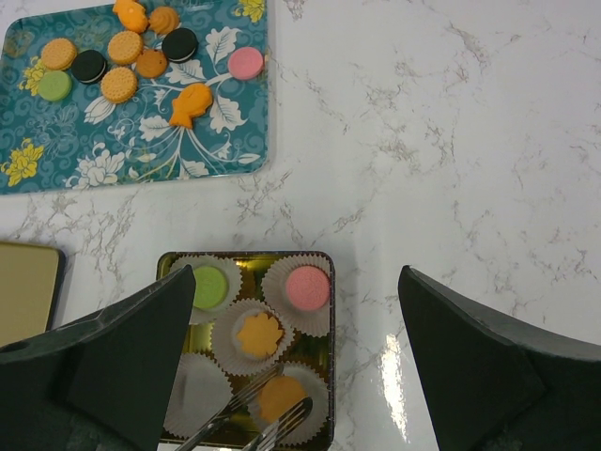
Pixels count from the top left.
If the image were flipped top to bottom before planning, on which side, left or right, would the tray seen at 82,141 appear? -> left
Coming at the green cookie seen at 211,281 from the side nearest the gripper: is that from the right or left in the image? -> right
